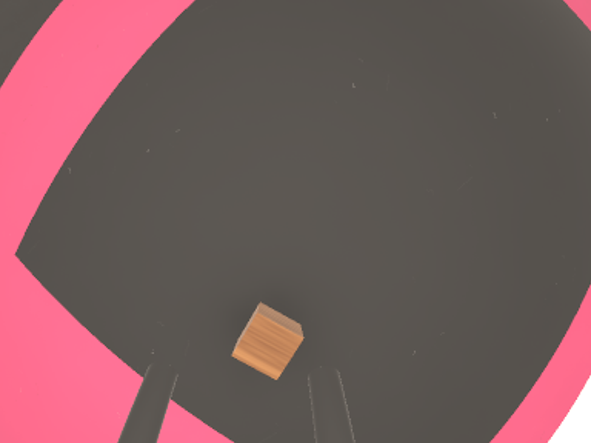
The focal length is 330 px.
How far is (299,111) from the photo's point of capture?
17.1 centimetres

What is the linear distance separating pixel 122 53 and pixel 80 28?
51 millimetres

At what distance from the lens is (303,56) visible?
0.567 ft

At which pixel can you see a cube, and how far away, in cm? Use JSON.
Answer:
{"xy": [268, 342], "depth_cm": 14.0}

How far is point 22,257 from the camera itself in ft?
0.518

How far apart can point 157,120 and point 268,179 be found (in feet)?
0.234

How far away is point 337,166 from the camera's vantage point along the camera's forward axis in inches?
6.71

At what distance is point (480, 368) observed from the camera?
17.0cm

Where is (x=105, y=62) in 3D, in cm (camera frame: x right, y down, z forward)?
(-11.8, -10.6, 16.9)

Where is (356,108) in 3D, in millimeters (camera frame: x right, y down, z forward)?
(34, -62, 173)

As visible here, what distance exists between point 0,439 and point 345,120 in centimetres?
36.0

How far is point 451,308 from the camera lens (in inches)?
6.71

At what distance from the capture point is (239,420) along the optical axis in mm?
161

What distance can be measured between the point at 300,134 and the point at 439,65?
102mm

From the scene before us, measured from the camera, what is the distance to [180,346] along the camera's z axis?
0.161 metres
